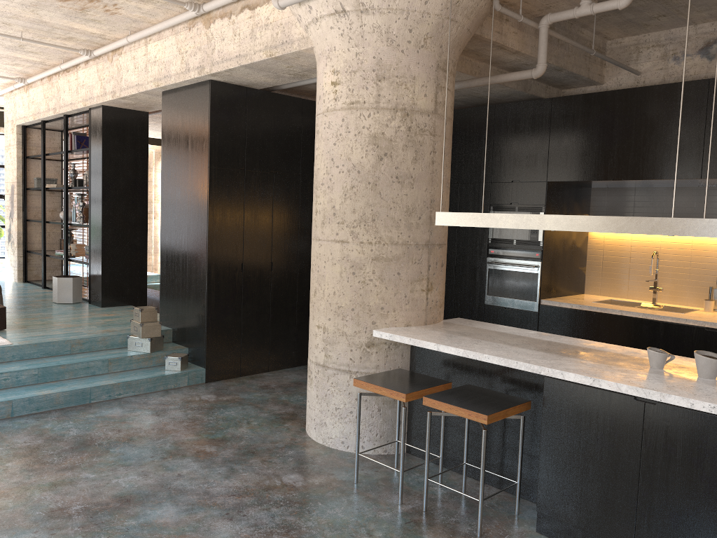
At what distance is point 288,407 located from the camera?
562 centimetres

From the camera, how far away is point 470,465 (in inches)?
155

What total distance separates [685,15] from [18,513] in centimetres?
682

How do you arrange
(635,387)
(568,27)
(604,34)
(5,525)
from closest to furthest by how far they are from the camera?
(635,387) < (5,525) < (568,27) < (604,34)

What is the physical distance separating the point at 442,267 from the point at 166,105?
12.4 feet

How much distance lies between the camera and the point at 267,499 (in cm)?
379

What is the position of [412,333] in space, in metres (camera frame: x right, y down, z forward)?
(0.37, 0.45, 4.27)

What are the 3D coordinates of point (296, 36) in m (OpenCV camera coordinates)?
(-0.49, -1.82, 4.87)

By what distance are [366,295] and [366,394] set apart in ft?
2.56

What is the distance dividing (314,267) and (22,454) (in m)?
2.43

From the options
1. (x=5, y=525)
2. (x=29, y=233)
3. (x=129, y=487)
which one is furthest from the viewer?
(x=29, y=233)

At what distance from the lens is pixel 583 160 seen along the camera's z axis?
20.0 feet

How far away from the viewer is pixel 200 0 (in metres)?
5.68

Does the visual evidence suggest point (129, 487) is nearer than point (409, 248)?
Yes

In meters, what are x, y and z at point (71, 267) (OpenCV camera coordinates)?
(-4.82, -0.02, 10.42)

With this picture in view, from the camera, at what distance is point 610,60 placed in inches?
241

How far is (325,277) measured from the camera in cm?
465

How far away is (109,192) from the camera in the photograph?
7.95 m

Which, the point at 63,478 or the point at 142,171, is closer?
the point at 63,478

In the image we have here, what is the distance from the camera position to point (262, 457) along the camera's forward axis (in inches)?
175

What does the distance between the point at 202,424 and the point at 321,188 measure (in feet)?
7.09

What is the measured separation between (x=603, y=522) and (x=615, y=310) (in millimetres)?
3108

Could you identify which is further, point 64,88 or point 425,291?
point 64,88
